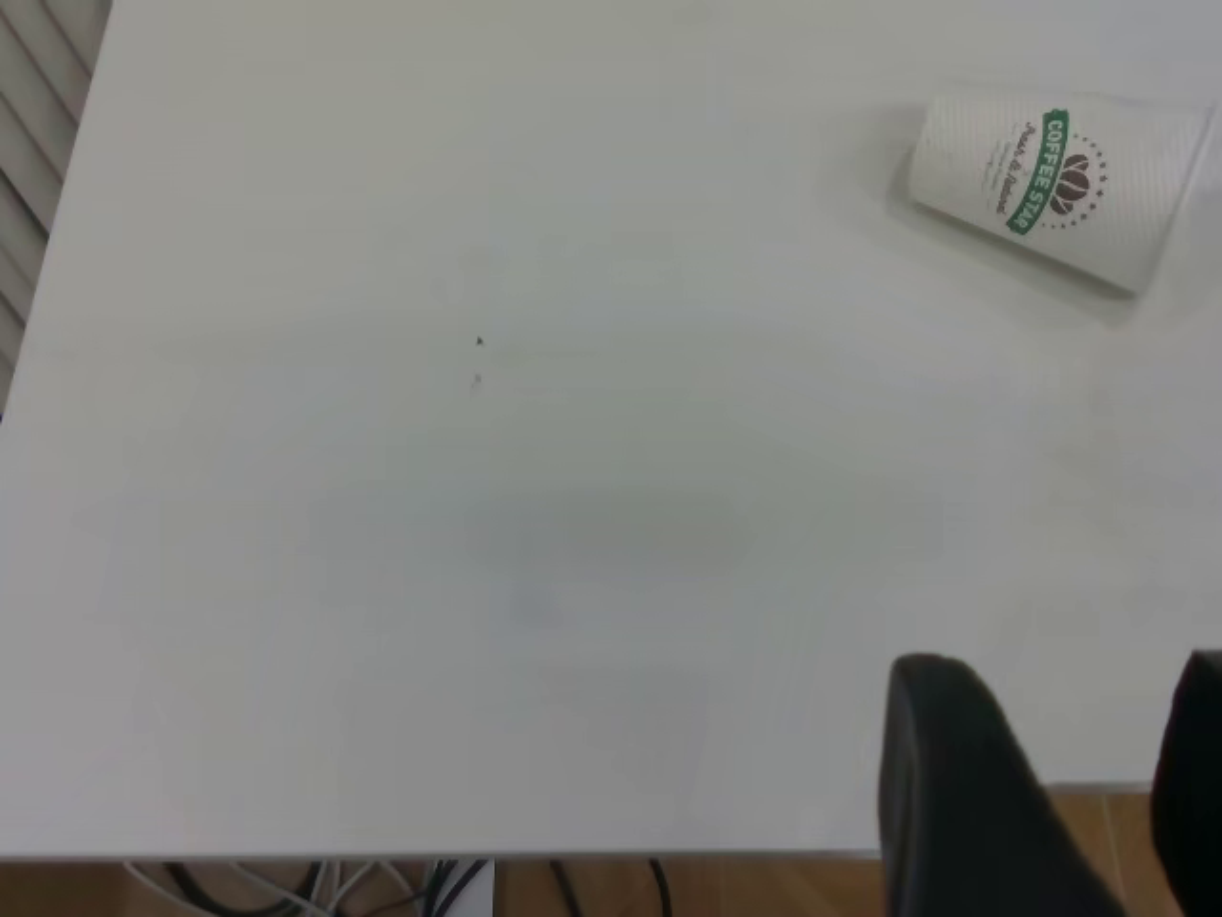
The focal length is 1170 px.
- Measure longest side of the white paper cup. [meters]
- 0.125 m.
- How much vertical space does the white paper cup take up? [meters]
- 0.072 m.
